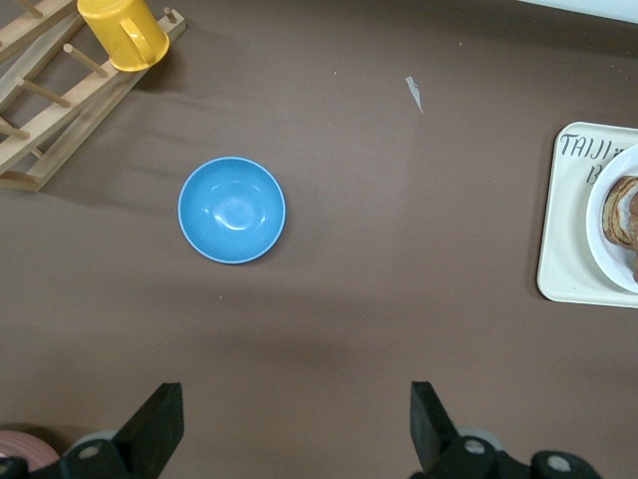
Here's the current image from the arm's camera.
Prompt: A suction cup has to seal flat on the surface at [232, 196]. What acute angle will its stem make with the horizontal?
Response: Around 77 deg

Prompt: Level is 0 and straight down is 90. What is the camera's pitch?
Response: Around 85 deg

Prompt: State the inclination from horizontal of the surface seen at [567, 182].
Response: Around 0 deg

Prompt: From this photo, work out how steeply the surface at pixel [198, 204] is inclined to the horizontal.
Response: Around 46 deg

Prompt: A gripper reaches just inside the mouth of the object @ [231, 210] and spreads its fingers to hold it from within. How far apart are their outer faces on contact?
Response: Around 12.0cm

